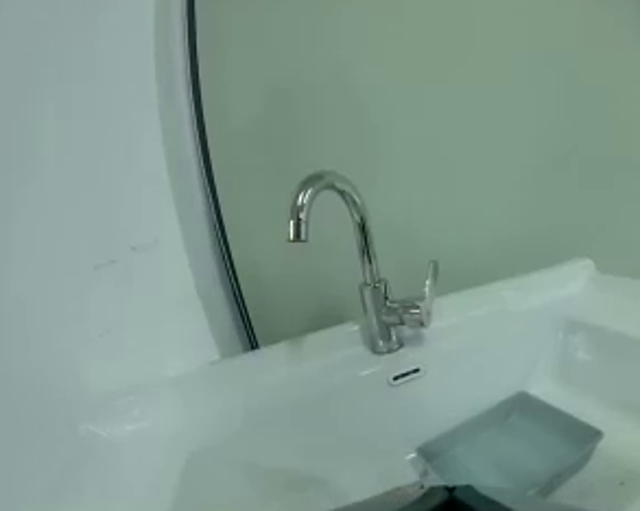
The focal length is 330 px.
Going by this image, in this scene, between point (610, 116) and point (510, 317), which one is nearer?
point (510, 317)

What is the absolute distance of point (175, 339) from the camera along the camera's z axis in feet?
1.73

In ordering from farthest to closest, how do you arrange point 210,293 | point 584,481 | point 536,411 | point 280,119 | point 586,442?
point 280,119
point 210,293
point 536,411
point 586,442
point 584,481

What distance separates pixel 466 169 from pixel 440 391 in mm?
508

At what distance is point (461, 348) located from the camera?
449 millimetres

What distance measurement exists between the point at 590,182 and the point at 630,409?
71.6 cm

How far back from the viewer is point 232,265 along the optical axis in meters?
0.67

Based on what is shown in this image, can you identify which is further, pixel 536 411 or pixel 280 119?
pixel 280 119

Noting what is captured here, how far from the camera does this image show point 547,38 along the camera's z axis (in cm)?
71.7

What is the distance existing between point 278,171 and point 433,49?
44.2 cm

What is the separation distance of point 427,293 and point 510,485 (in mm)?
291

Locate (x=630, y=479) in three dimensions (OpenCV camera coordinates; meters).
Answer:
(0.343, 0.255, 0.207)

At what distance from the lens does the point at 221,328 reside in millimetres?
583

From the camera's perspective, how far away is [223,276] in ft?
2.19

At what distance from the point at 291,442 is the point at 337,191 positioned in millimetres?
341

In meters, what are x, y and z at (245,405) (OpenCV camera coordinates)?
(-0.111, 0.198, 0.441)

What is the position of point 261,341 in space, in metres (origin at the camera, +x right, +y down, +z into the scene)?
(-0.123, 0.168, 0.675)

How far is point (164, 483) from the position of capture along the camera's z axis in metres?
0.33

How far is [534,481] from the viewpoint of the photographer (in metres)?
0.28

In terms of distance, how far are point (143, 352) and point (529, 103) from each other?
97.8 cm

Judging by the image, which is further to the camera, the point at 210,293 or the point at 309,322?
the point at 309,322

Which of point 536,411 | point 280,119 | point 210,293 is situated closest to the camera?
point 536,411

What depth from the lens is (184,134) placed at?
2.059 ft
